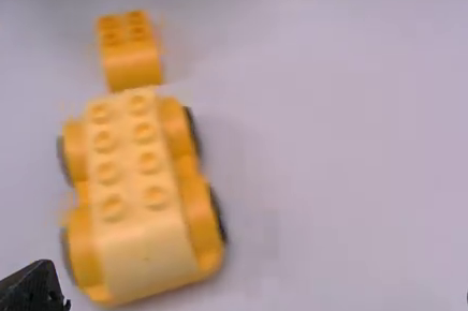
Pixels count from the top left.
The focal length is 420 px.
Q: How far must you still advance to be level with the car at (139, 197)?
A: 6.0 centimeters or so.
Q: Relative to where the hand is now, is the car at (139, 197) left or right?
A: The answer is left.
